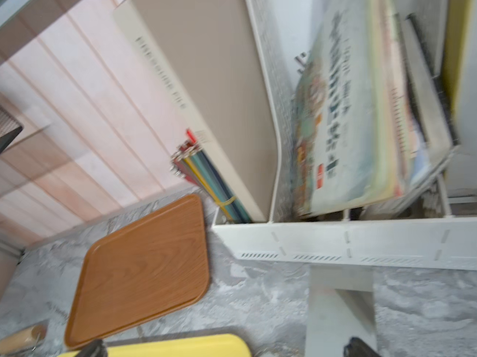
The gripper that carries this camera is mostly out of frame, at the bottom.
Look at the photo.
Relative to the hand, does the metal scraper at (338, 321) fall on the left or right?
For the metal scraper at (338, 321), it's right.
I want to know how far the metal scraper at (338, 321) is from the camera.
I'd estimate 29.2 cm.
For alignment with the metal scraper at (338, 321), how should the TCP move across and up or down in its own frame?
It's 13.0 cm to the right and 14.9 cm down.
